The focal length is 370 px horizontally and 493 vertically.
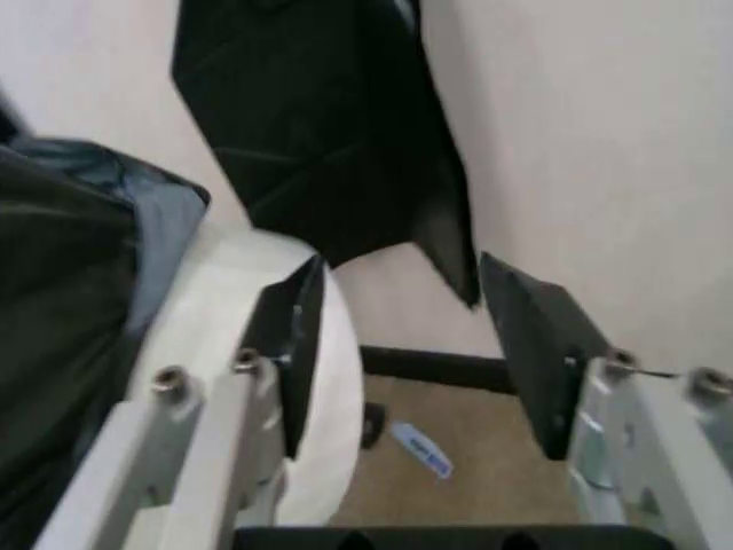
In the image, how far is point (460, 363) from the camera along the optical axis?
0.559m

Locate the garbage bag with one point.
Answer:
(57, 288)

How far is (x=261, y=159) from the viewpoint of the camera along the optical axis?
0.411 metres

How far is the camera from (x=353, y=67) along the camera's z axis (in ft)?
1.166

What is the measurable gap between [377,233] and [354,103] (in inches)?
5.09

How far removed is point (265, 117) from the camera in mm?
390

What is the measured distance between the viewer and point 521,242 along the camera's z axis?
40.9cm

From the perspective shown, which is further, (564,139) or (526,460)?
(526,460)

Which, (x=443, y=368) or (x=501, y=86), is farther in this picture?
(x=443, y=368)

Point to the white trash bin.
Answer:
[223,311]

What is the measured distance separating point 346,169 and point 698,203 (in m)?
0.333

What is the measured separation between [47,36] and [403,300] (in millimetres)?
552

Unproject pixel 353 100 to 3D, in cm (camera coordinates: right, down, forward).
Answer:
(-0.7, -13.4, 37.6)

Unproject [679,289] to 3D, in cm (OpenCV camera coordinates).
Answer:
(32.4, 1.0, 36.9)

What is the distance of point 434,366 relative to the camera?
0.582 meters

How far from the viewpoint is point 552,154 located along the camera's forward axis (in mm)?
343

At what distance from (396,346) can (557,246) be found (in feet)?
0.913

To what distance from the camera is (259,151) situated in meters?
0.405

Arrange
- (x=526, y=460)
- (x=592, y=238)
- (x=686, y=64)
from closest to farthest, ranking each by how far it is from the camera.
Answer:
(x=686, y=64), (x=592, y=238), (x=526, y=460)
